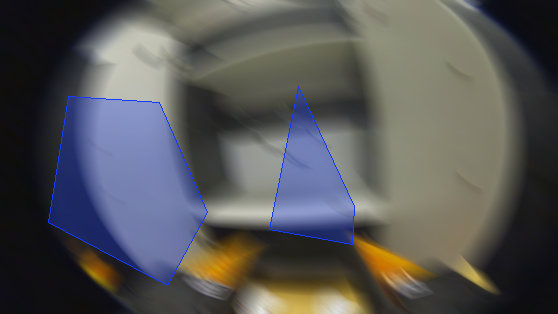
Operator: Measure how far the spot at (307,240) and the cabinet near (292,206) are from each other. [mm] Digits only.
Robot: 201
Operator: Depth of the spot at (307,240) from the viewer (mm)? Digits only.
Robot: 499
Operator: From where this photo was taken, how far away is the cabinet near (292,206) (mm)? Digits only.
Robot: 406
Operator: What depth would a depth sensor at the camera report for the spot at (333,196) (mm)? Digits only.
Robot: 427
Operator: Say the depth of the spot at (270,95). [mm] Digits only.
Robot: 600
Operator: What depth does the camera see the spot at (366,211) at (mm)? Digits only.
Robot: 305
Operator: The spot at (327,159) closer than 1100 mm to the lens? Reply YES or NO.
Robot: YES
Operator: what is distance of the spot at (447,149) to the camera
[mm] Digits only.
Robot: 110
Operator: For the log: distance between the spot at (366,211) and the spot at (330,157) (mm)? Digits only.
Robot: 306
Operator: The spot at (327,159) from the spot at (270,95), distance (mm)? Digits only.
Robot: 331
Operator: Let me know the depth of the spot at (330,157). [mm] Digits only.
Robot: 585
